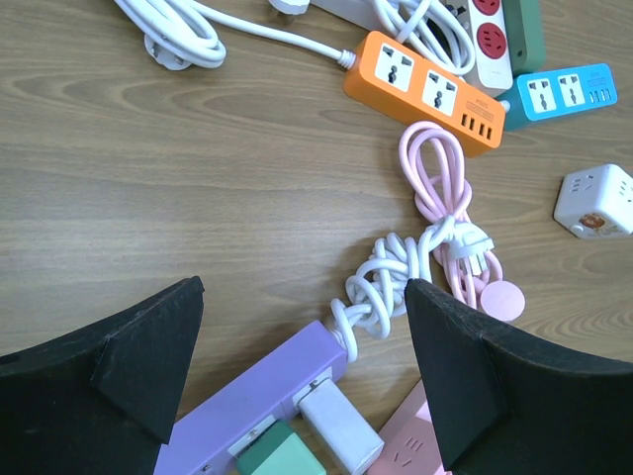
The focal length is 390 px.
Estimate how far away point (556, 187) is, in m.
0.439
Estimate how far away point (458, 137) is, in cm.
36.2
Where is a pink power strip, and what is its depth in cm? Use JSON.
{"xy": [411, 450], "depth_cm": 30.0}
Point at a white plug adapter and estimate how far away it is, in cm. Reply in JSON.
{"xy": [594, 207], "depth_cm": 38.7}
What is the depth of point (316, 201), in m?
0.326
